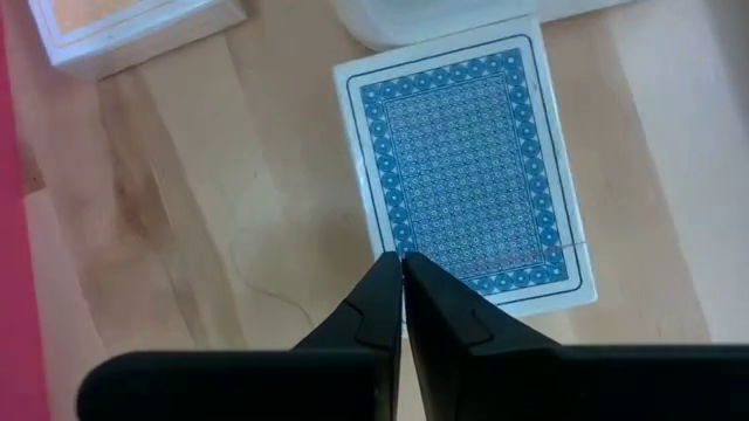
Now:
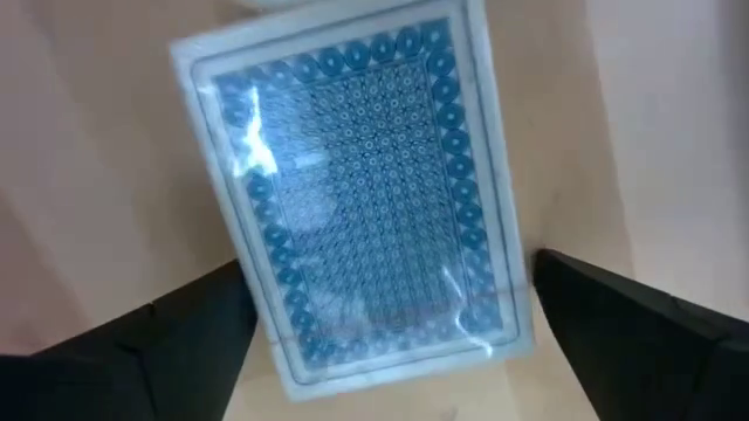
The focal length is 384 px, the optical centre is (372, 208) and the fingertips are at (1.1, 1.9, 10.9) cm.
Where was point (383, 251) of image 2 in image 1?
[473, 212]
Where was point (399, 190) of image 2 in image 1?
[486, 165]
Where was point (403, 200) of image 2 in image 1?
[488, 173]
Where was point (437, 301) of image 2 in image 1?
[514, 253]
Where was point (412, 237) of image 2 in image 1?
[494, 201]
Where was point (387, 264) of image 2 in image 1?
[476, 222]
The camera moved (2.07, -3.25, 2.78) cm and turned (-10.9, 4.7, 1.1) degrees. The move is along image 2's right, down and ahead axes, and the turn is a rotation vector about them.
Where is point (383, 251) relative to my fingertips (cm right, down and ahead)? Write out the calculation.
Same point in image 1: (473, 212)
Lens distortion: small
With the camera's turn undone = (473, 212) rotated by (10.9, -4.7, -1.1) degrees = (441, 137)
Shift in y = 137 - 251 = -114 px
Pixels from centre = 137 - 208 = -71 px
Depth = (focal length * move down - pixels from centre * move ahead) / shift = (384 * (-3.25) - (-71) * 2.78) / (-114) = (-1248 - (-197.38)) / (-114) = -1050.62 / (-114) = 9.2 cm
Right of the camera = (x - centre x) * depth / focal length = (383 - 372) * 9.2 / 384 = 0.3 cm
Down from the camera = (y - centre y) * depth / focal length = (251 - 208) * 9.2 / 384 = 1.0 cm
From the fingertips = (right, down, depth) - fingertips = (0.3, 1.0, 9.2) - (1.1, 1.9, 10.9) = (-0.8, -0.9, -1.7) cm
Between the fingers? maybe
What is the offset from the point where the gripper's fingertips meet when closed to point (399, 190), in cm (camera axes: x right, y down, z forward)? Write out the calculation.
Same point in image 1: (486, 165)
Lens distortion: small
With the camera's turn undone = (486, 165) rotated by (10.9, -4.7, -1.1) degrees = (455, 88)
Shift in y = 88 - 190 = -102 px
Pixels from centre = 88 - 208 = -120 px
Depth = (focal length * move down - pixels from centre * move ahead) / shift = (384 * (-3.25) - (-120) * 2.78) / (-102) = (-1248 - (-333.6)) / (-102) = -914.4 / (-102) = 9.0 cm
Right of the camera = (x - centre x) * depth / focal length = (399 - 372) * 9.0 / 384 = 0.6 cm
Down from the camera = (y - centre y) * depth / focal length = (190 - 208) * 9.0 / 384 = -0.4 cm
From the fingertips = (right, down, depth) - fingertips = (0.6, -0.4, 9.0) - (1.1, 1.9, 10.9) = (-0.5, -2.3, -1.9) cm
Between the fingers? no
